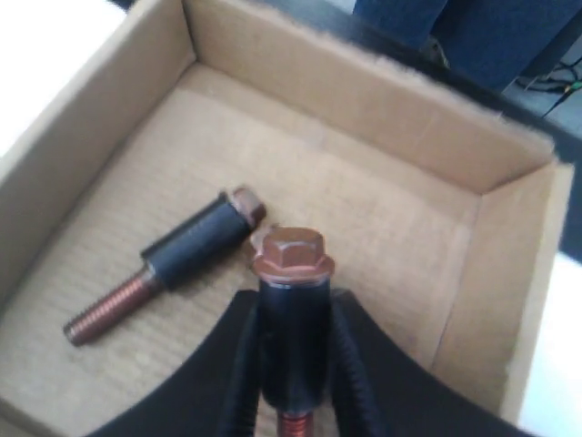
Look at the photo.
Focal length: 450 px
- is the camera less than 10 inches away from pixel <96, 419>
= Yes
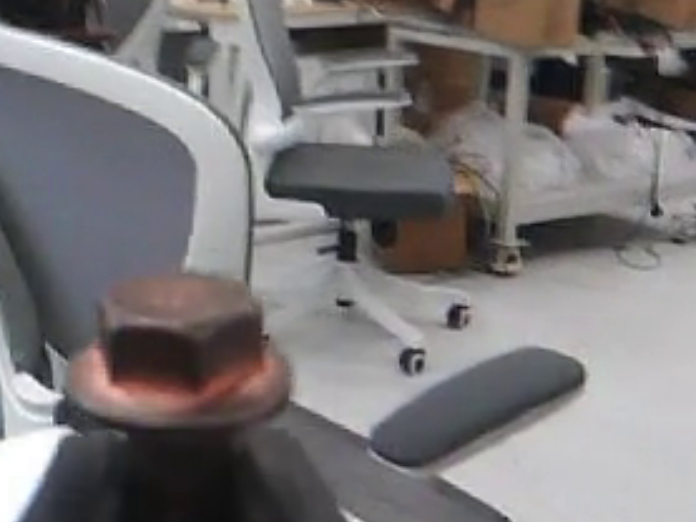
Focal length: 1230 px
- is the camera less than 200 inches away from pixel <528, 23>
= Yes
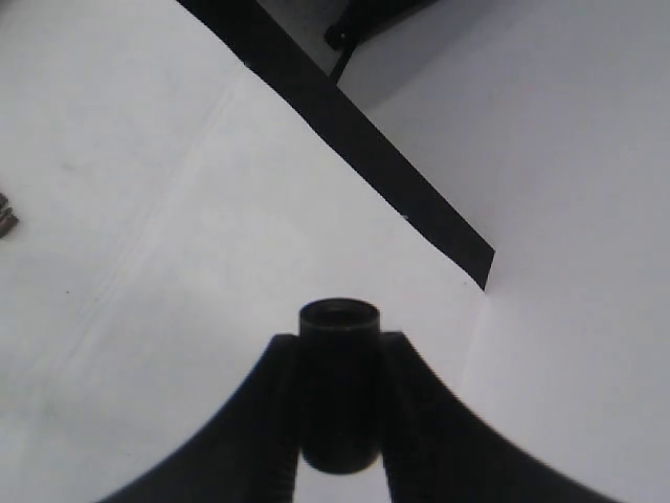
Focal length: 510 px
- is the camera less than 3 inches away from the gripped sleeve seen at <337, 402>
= No
